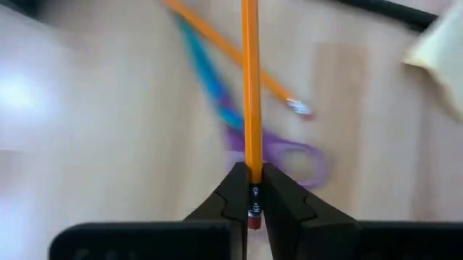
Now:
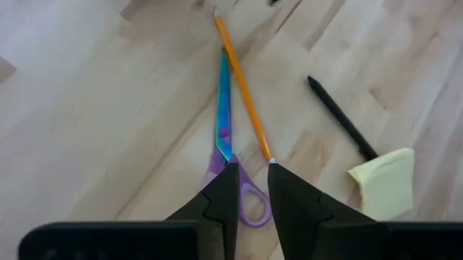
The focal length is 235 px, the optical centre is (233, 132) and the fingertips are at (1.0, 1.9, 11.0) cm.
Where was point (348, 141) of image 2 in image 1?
[384, 23]
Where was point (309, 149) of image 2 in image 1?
[336, 64]
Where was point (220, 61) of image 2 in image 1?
[179, 28]
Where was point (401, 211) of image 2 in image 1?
out of view
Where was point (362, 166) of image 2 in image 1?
[420, 43]
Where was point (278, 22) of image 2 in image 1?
out of view
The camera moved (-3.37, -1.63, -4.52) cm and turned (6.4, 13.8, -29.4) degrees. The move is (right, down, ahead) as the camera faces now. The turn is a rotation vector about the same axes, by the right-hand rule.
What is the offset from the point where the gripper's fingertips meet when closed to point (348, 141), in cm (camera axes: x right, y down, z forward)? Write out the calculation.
Match in image 1: (384, 23)
Lens distortion: small
With the camera's turn undone = (384, 23) rotated by (-6.4, -13.8, 29.4) degrees = (334, 125)
Shift in y = 125 - 141 = -16 px
Pixels from centre = 125 - 132 = -7 px
Depth = (focal length × move down - pixels from centre × move ahead) / shift = (235 × (-1.63) - (-7) × (-4.52)) / (-16) = (-383.05 - 31.64) / (-16) = -414.69 / (-16) = 25.9 cm
Right of the camera = (x - centre x) × depth / focal length = (348 - 233) × 25.9 / 235 = 12.7 cm
Down from the camera = (y - centre y) × depth / focal length = (141 - 132) × 25.9 / 235 = 1.0 cm
From the fingertips = (right, down, depth) - fingertips = (12.7, 1.0, 25.9) - (1.0, 1.9, 11.0) = (11.7, -0.9, 14.9) cm
Between the fingers? no
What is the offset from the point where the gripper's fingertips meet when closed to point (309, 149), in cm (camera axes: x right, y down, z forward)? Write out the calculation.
Match in image 1: (336, 64)
Lens distortion: small
With the camera's turn undone = (336, 64) rotated by (-6.4, -13.8, 29.4) degrees = (287, 135)
Shift in x = 287 - 309 = -22 px
Pixels from centre = 287 - 233 = 54 px
Depth = (focal length × move right - pixels from centre × move ahead) / shift = (235 × (-3.37) - 54 × (-4.52)) / (-22) = (-791.95 - (-244.08)) / (-22) = -547.87 / (-22) = 24.9 cm
Right of the camera = (x - centre x) × depth / focal length = (309 - 233) × 24.9 / 235 = 8.1 cm
Down from the camera = (y - centre y) × depth / focal length = (149 - 132) × 24.9 / 235 = 1.8 cm
From the fingertips = (right, down, depth) - fingertips = (8.1, 1.8, 24.9) - (1.0, 1.9, 11.0) = (7.1, -0.1, 13.9) cm
Between the fingers? no
